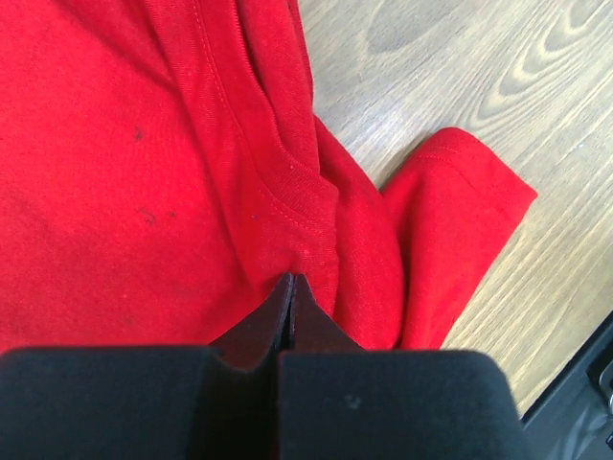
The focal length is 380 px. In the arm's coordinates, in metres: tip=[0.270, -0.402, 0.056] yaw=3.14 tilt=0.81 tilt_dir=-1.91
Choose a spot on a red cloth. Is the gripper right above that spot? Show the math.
Red cloth: at (173, 172)
Going straight down, the gripper lands at: (272, 264)
Offset right in the picture ~ -0.044 m
Offset up in the picture ~ 0.043 m
Picture right, in the arm's axes = (cos(yaw), sin(yaw)) = (cos(3.14), sin(3.14)) = (-1.000, 0.002)
Picture up, in the arm's axes = (-sin(yaw), cos(yaw)) = (-0.002, -1.000)
Move = offset right * picture right + offset up * picture up = -0.044 * (-1.000, 0.002) + 0.043 * (-0.002, -1.000) = (0.044, -0.043) m
Target = tip + move = (0.270, -0.402) + (0.044, -0.043) = (0.314, -0.445) m
Length of the move = sqrt(0.044**2 + (-0.043)**2) = 0.062 m
Lined up (within 0.02 m)? 0.062 >= 0.02, so no
